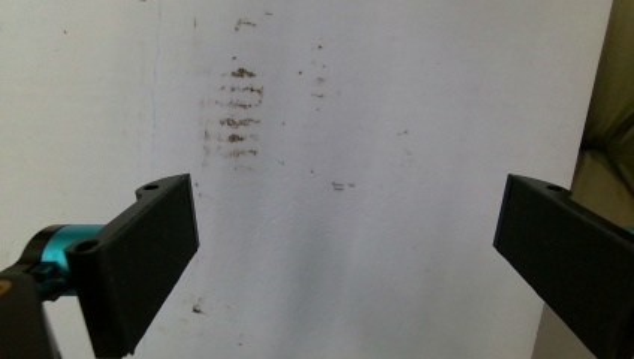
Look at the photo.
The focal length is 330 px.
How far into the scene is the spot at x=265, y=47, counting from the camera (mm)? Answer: It's about 224 millimeters away.
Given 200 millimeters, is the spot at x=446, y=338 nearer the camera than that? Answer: No
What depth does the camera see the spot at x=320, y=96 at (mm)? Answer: Looks like 227 millimeters.
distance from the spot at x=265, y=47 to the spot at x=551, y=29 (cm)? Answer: 19.4 centimeters
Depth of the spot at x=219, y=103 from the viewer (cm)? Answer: Looks like 23.0 centimeters.
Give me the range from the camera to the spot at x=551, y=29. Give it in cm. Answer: Estimated at 21.7 centimeters.
